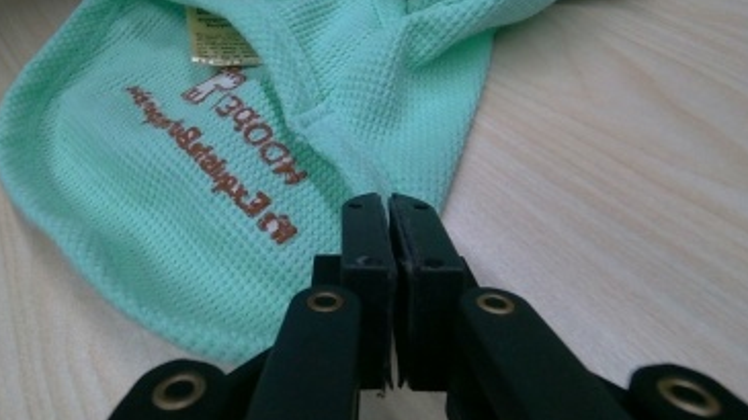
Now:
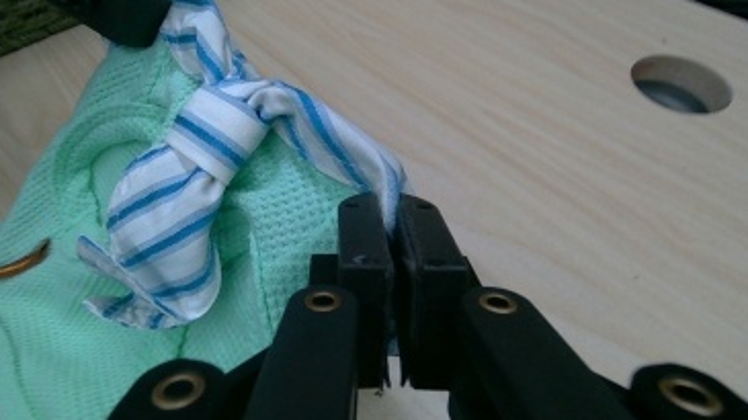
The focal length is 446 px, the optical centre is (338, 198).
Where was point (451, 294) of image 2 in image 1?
on the gripper
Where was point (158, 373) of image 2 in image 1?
on the gripper
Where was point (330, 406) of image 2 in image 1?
on the gripper
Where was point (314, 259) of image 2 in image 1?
on the gripper
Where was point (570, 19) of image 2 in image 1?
out of view
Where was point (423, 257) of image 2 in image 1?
on the gripper
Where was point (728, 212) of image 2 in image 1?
out of view
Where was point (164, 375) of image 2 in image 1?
on the gripper
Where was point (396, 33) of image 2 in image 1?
out of view
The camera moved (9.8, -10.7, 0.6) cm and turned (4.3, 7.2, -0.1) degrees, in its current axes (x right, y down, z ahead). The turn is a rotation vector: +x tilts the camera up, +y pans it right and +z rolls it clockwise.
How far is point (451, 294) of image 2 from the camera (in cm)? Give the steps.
Same point in image 1: it moves with the camera, so can't triangulate
Depth by eye ≈ 7.4 cm
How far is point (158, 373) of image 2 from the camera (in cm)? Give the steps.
Same point in image 1: it moves with the camera, so can't triangulate
Depth by eye ≈ 5.8 cm
